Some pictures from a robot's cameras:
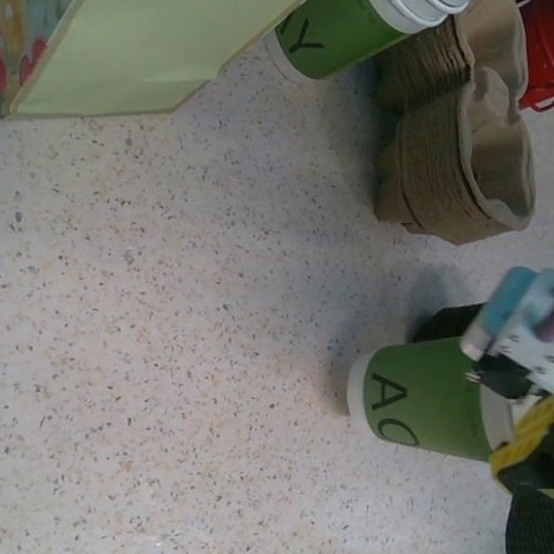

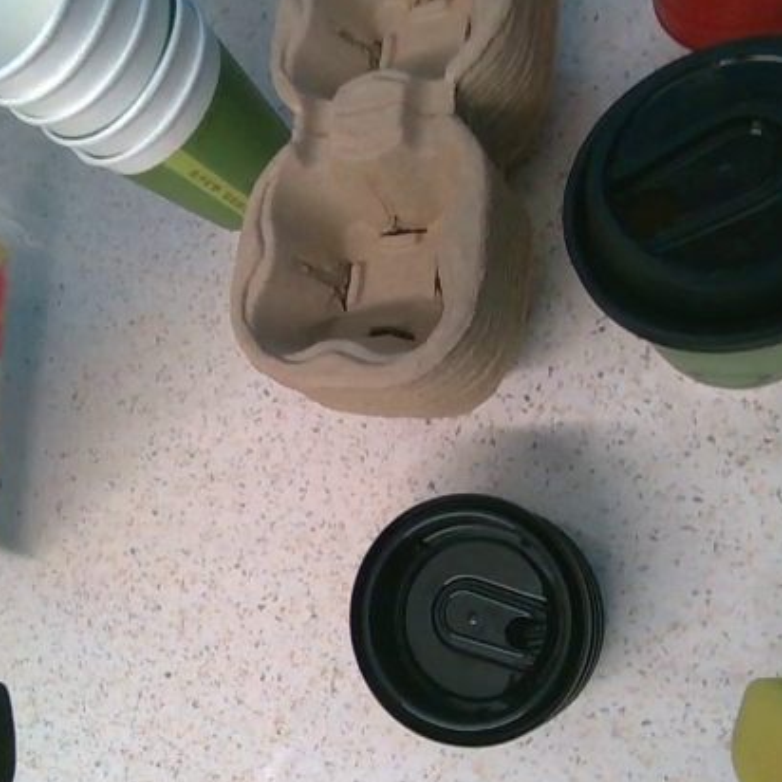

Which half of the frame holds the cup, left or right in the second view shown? Left.
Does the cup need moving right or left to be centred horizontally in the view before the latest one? Left.
